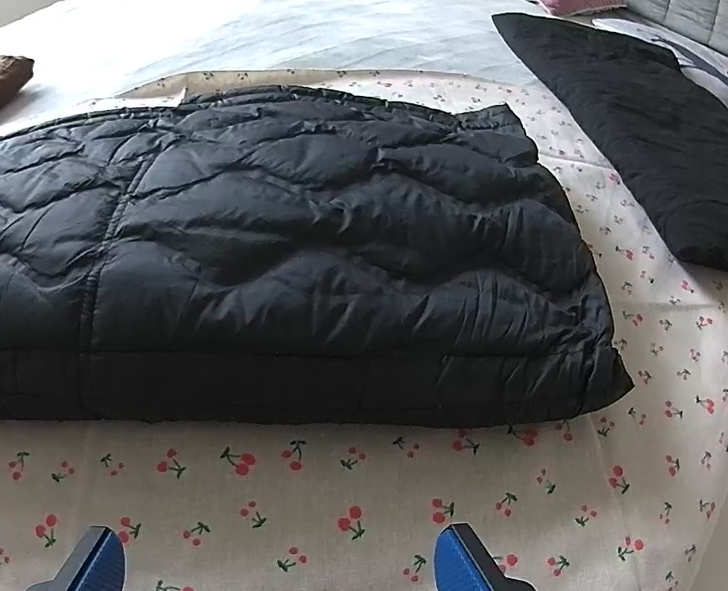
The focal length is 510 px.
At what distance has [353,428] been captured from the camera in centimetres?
25.0

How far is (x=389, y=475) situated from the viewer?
9.17 inches

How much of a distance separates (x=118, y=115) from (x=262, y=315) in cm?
26.8

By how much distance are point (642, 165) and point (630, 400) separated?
26.6 cm

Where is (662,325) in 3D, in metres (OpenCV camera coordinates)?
(0.225, 0.010, 0.333)

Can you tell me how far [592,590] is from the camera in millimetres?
198

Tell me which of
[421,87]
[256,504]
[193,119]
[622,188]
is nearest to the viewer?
[256,504]

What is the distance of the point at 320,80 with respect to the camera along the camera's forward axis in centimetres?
55.5

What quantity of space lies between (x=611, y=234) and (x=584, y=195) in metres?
0.051

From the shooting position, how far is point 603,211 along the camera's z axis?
0.419 m

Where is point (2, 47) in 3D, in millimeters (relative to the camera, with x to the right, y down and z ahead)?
(-756, -619, 826)

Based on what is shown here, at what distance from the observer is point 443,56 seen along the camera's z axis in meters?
0.656

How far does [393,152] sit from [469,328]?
0.414 feet

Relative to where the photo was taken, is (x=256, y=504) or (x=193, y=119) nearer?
(x=256, y=504)

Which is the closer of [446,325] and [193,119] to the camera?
[446,325]

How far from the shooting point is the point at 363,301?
0.235 metres

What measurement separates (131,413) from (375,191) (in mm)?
173

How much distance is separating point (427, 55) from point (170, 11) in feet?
1.770

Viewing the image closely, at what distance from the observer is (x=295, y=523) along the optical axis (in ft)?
0.695

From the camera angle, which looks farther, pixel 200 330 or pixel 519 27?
pixel 519 27

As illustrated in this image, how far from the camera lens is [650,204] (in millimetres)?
404

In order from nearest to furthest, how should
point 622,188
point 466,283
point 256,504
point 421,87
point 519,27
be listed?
point 256,504
point 466,283
point 622,188
point 421,87
point 519,27

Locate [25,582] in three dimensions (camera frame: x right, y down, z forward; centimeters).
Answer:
(-15.8, 13.1, 17.0)
